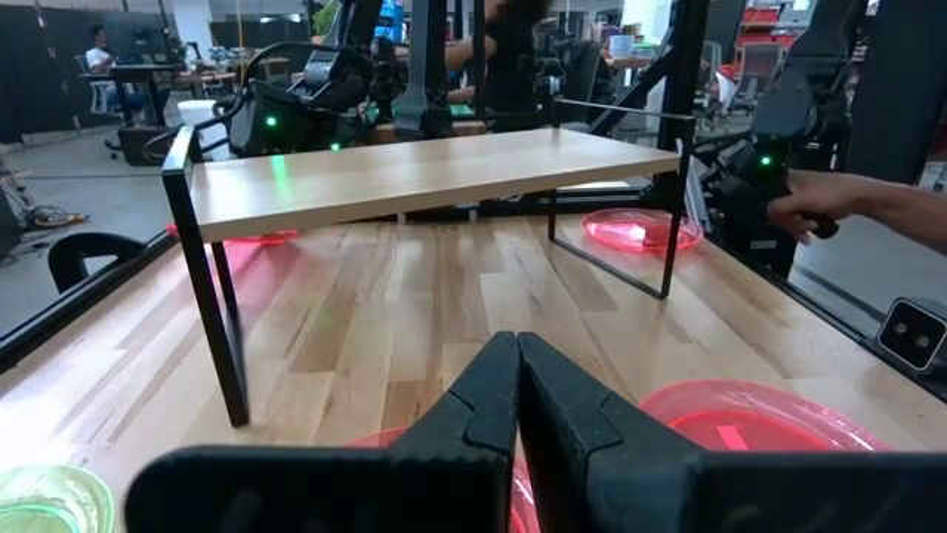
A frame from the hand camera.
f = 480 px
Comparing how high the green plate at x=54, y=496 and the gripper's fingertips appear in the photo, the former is lower.
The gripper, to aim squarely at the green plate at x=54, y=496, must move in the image down.
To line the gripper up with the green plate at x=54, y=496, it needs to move 0.263 m to the left.
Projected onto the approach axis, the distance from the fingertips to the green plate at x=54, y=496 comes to 0.123 m.
